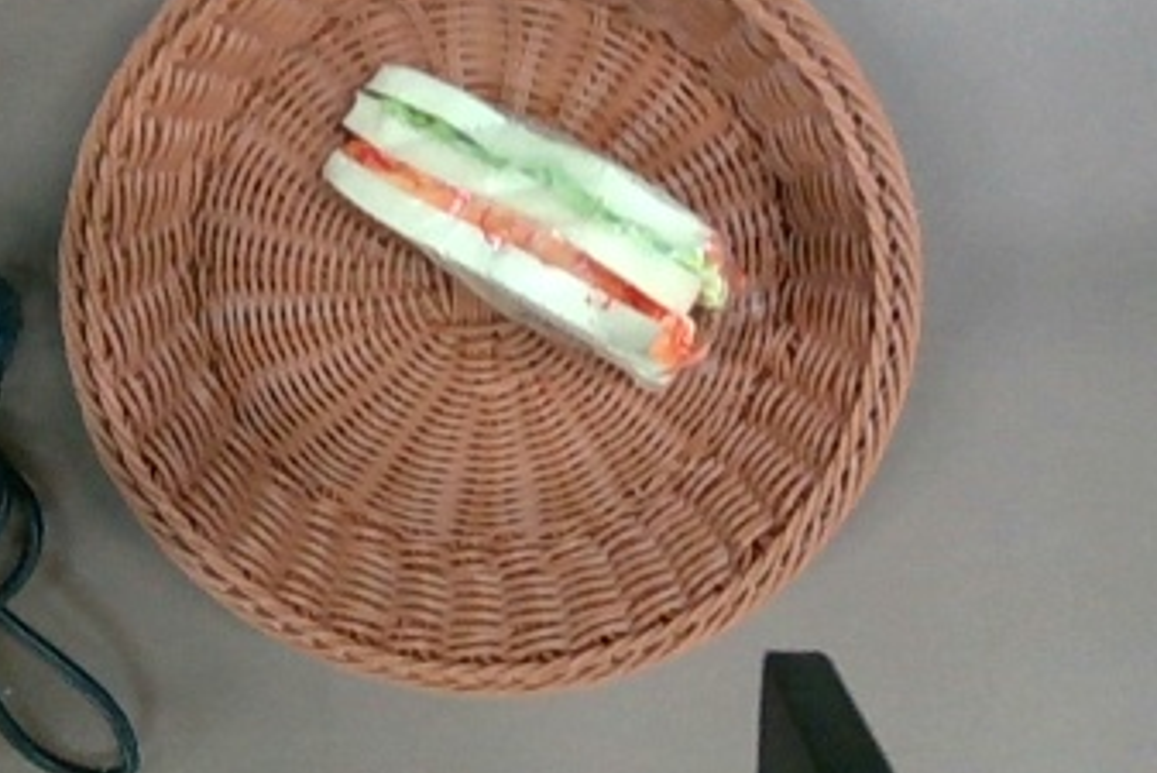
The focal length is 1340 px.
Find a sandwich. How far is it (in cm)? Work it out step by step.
Pixel: (564, 238)
Edges: (491, 295), (572, 144)
Size in pixels = √((572 − 491)² + (295 − 144)²) = 171 px
Real size ≈ 5.3 cm
Depth = focal length × real size ÷ size in pixels = 1340 × 5.3 ÷ 171 = 41.5 cm
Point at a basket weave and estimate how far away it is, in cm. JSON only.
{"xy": [420, 489], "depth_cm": 51.8}
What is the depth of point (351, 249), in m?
0.492
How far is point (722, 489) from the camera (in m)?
0.502
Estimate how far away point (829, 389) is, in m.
0.477
